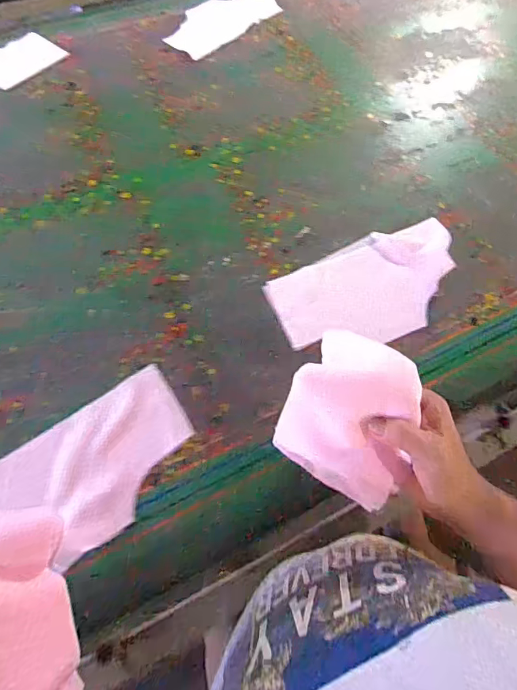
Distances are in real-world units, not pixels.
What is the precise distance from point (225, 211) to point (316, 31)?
556mm

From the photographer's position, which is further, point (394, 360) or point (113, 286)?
point (113, 286)

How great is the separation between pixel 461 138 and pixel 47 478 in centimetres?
91.3

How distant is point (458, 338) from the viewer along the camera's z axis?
0.692 m

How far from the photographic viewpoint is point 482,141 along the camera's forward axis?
0.814 m

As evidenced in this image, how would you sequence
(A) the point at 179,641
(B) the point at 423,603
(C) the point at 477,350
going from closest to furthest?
(B) the point at 423,603 → (A) the point at 179,641 → (C) the point at 477,350

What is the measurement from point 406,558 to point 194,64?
38.18 inches

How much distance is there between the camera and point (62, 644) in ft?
1.326

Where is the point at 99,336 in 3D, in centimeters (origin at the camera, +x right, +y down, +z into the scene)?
(-24.3, -2.0, 72.3)

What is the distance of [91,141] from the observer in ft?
2.773

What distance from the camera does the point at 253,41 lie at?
0.924 metres

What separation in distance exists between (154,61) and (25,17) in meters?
0.353

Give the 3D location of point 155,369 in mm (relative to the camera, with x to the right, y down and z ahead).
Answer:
(-150, 30, 698)

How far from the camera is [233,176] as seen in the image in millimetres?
808

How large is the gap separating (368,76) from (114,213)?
62.6 centimetres

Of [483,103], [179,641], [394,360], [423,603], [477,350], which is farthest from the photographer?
[483,103]

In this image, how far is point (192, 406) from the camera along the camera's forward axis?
68.2cm

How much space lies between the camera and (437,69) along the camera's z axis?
0.883 meters

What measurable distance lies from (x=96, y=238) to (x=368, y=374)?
1.770ft

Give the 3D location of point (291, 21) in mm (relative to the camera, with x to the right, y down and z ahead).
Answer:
(75, -771, 934)

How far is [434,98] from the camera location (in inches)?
33.73

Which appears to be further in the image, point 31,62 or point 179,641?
point 31,62

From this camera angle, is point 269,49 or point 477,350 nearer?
point 477,350
